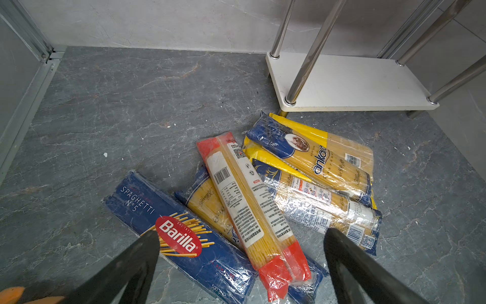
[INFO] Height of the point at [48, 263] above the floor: 0.0 centimeters
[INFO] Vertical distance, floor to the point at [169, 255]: 3.7 centimeters
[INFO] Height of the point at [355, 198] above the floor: 4.3 centimeters
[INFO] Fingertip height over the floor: 23.9 centimeters
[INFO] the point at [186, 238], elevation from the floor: 4.5 centimeters
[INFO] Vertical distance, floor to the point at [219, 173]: 4.8 centimeters
